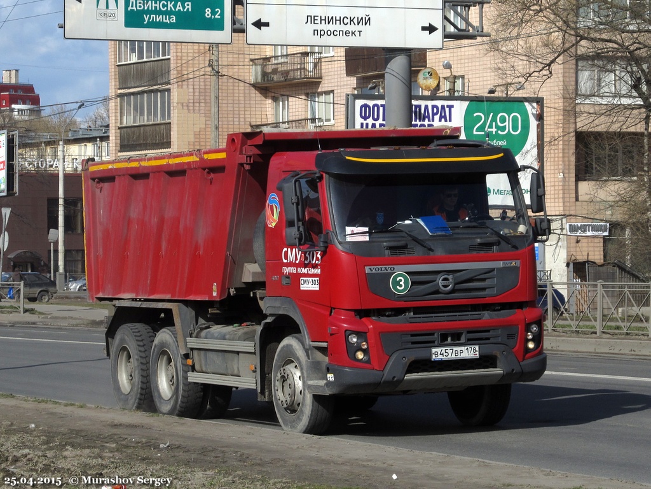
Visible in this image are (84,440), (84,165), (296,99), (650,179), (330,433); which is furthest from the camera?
(296,99)

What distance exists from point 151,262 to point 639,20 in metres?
16.5

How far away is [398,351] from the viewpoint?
885 centimetres

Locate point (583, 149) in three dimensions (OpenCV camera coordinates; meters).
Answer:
(9.02, -3.32, 34.53)

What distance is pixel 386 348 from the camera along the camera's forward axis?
28.9ft

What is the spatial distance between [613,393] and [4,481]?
324 inches

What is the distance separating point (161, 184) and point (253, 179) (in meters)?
2.04

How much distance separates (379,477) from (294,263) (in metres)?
3.11

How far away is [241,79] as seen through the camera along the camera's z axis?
47.9 m

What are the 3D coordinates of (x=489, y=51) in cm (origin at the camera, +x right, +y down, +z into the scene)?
(568, -669, 3428)

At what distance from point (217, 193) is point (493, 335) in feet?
11.6

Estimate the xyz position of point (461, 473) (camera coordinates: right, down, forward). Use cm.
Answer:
(96, 162, 700)

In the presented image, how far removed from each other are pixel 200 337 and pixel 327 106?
35.6 metres

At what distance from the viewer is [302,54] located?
46156mm

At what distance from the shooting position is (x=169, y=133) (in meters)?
47.4

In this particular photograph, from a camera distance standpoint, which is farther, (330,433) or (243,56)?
(243,56)

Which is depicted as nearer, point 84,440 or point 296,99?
point 84,440

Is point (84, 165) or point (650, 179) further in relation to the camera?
point (650, 179)

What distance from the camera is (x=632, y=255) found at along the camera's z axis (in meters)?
29.2

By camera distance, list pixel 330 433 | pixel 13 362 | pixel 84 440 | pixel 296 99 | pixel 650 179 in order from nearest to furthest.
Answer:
pixel 84 440, pixel 330 433, pixel 13 362, pixel 650 179, pixel 296 99

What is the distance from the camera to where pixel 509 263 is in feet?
30.1

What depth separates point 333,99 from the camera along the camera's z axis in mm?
45531

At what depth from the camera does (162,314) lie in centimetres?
1270
